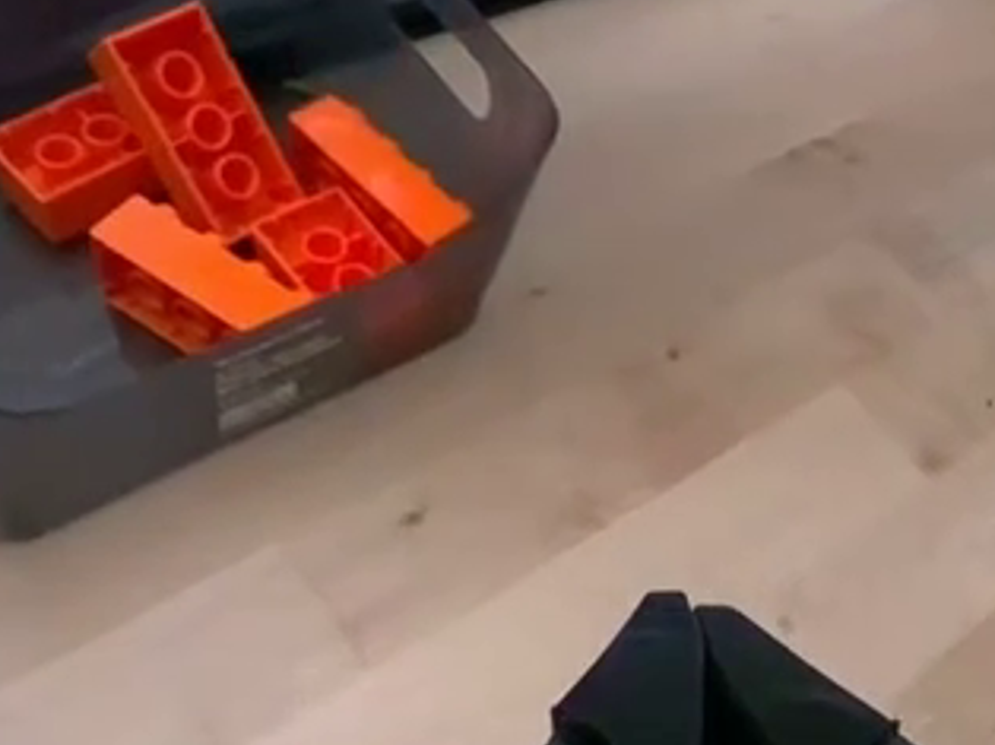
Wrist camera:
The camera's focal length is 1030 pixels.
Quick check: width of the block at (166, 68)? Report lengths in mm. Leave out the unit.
36
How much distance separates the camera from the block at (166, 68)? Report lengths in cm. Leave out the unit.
30.5
